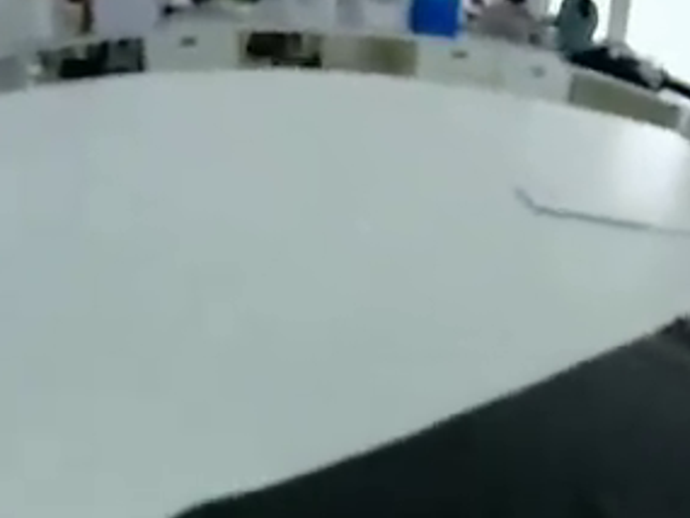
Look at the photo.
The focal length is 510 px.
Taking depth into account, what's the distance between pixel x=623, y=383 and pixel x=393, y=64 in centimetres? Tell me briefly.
The actual distance between pixel x=623, y=383 and pixel x=393, y=64 is close to 240.2 cm.
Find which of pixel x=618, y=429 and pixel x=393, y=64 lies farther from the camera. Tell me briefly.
Comparing pixel x=393, y=64 and pixel x=618, y=429, the more distant object is pixel x=393, y=64.
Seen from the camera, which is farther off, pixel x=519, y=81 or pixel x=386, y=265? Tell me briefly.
Comparing pixel x=386, y=265 and pixel x=519, y=81, the more distant object is pixel x=519, y=81.
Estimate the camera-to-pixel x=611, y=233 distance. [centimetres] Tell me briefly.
The depth of pixel x=611, y=233 is 41.4 cm.
